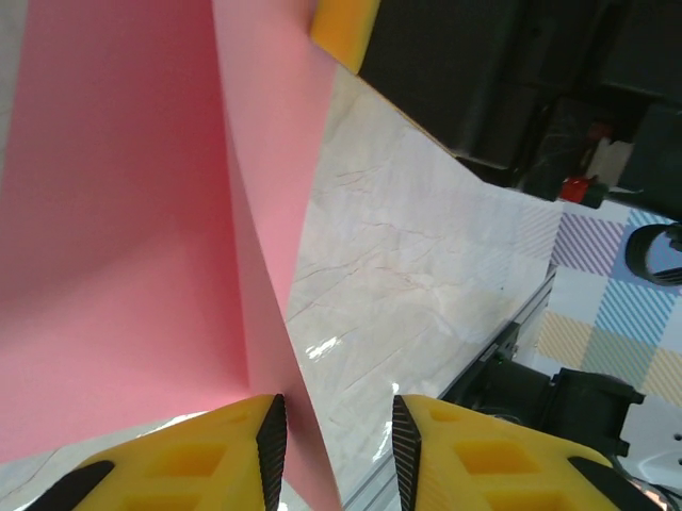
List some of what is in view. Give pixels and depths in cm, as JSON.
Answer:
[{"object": "sheet", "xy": [128, 213], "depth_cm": 11.2}]

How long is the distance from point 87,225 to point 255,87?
6.5 cm

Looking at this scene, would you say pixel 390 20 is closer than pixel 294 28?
Yes

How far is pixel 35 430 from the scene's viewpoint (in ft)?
0.358

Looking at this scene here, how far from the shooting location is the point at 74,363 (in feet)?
0.367

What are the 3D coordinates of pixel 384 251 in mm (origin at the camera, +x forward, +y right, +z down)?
(227, 27, -3)

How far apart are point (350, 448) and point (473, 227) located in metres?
0.185

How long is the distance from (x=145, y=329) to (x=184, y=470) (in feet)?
0.220

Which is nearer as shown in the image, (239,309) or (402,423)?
(402,423)

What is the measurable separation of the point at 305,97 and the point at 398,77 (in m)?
0.052

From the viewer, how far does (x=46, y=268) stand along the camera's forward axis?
0.100 m

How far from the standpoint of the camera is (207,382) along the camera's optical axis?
0.498 feet

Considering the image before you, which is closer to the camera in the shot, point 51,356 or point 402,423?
point 402,423

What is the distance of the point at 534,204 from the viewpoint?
0.458m

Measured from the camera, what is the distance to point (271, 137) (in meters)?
0.143

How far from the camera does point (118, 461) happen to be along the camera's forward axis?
0.207 ft

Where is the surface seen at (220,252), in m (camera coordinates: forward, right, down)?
(0.140, -0.039, -0.001)

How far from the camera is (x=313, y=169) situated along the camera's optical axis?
0.541 ft
